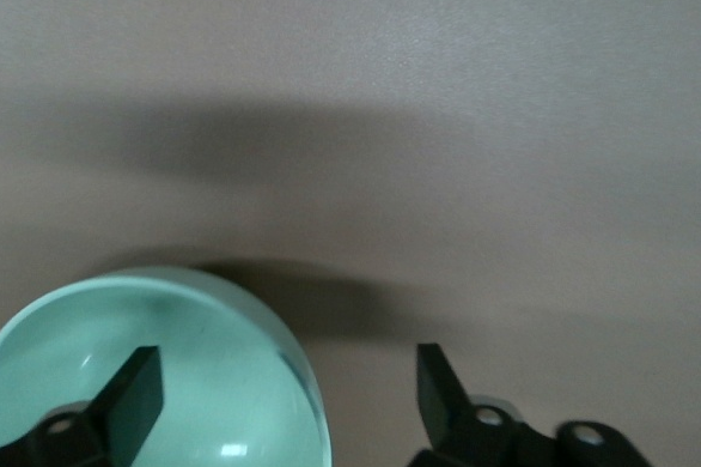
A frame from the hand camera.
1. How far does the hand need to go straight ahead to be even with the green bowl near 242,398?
The green bowl near 242,398: 4.0 centimetres.
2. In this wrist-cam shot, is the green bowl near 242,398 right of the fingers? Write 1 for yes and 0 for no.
0
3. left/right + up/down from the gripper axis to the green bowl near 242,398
The gripper should go 2.5 centimetres to the left and 4.1 centimetres down.
